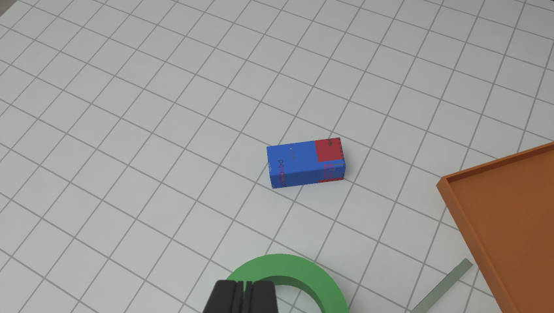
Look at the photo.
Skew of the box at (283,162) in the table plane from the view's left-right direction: 6°
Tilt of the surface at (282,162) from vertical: 90°
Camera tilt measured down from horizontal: 64°
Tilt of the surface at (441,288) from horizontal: 1°
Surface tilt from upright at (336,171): 0°
